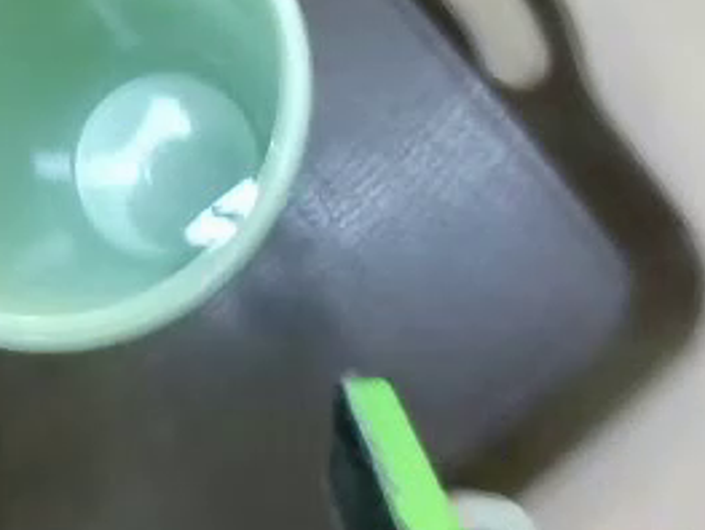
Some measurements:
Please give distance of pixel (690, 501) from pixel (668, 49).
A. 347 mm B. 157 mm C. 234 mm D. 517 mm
B

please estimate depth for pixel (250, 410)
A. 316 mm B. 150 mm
A

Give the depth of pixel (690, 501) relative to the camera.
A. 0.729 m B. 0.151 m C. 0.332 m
C

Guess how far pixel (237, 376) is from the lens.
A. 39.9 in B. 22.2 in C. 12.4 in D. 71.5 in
C

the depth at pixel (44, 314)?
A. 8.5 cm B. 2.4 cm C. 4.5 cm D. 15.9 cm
D

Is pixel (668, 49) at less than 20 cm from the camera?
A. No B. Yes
A

